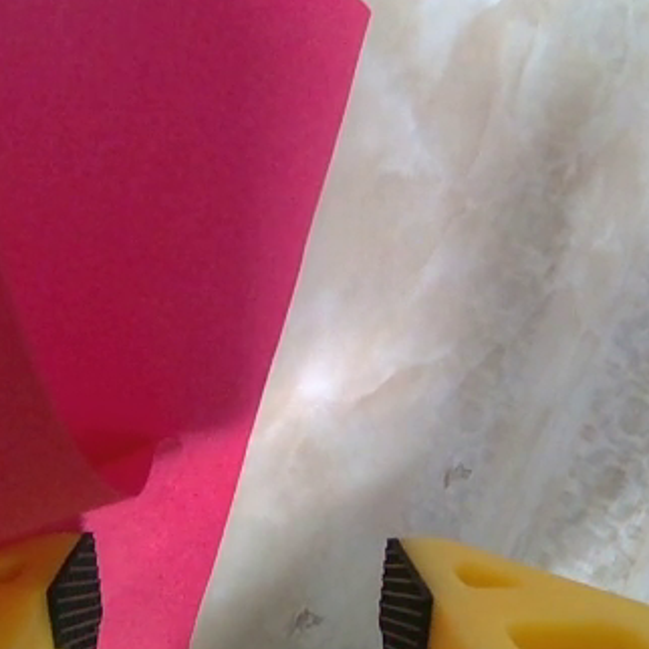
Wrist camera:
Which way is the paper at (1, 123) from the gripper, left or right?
left
